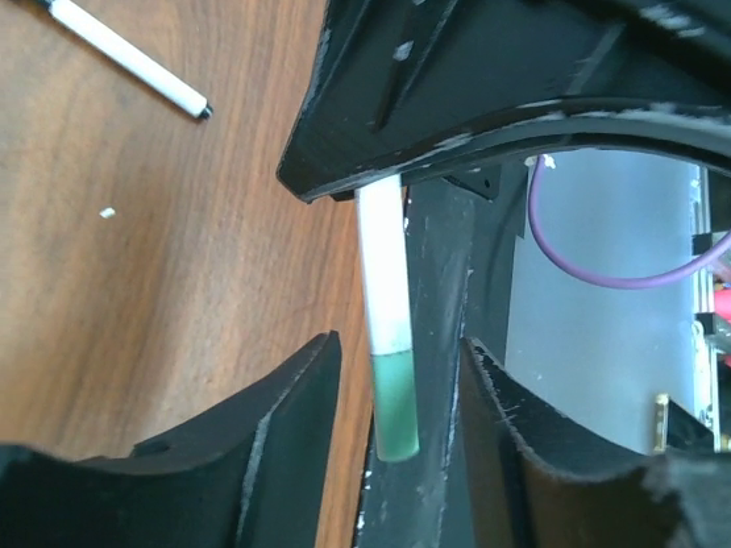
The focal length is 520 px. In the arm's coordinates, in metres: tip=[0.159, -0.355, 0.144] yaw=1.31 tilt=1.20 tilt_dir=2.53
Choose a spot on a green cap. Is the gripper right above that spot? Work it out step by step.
Green cap: pixel (395, 406)
Where the gripper would land: (397, 344)
Error right in the image ≈ -0.004 m
Error up in the image ≈ -0.017 m
Image right, in the arm's axes = (cos(yaw), sin(yaw)) = (cos(1.31), sin(1.31)) = (0.258, 0.966)
Image up, in the arm's axes = (-sin(yaw), cos(yaw)) = (-0.966, 0.258)
Move = error right × image right + error up × image up = -0.004 × (0.258, 0.966) + (-0.017) × (-0.966, 0.258) = (0.015, -0.008) m
Goal = tip + move = (0.159, -0.355) + (0.015, -0.008) = (0.174, -0.363) m
Distance to move = √(0.015² + (-0.008)²) = 0.017 m
Lined up (within 0.02 m)? 0.017 < 0.02, so yes
